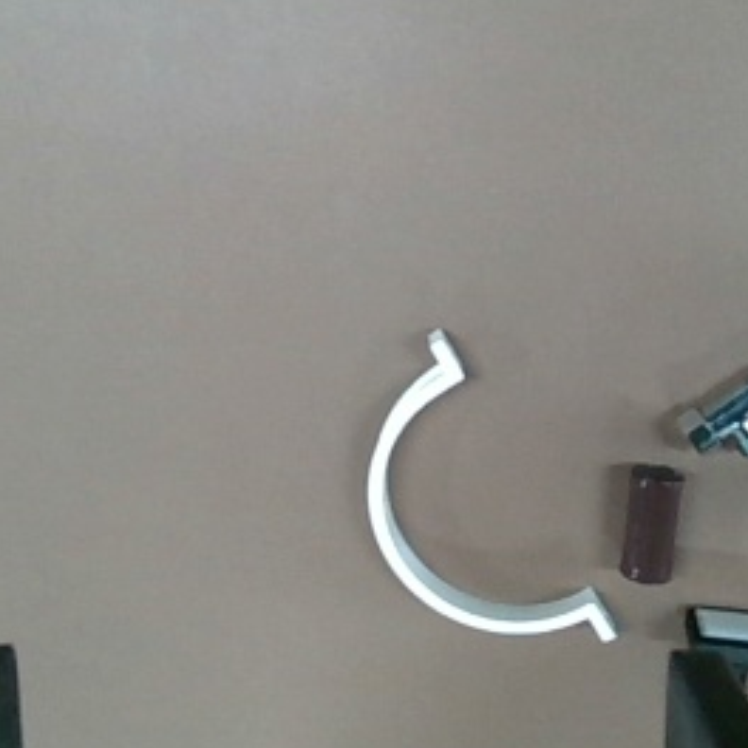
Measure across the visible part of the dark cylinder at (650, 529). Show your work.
Physical size: about 6.6 cm
Opposite edges: (643, 583), (659, 465)
Size in pixels = sqrt((659 - 643)^2 + (583 - 465)^2) = 119 px
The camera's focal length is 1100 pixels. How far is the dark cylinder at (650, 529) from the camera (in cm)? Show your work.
Depth = focal length * physical size / size in pixels = 1100 * 6.6 / 119 = 61.0 cm
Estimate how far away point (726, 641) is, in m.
0.605
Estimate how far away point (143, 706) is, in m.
0.672
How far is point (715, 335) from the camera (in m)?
0.606
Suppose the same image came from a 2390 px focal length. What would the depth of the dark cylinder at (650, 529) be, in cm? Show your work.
Depth = focal length * physical size / size in pixels = 2390 * 6.6 / 119 = 132.6 cm
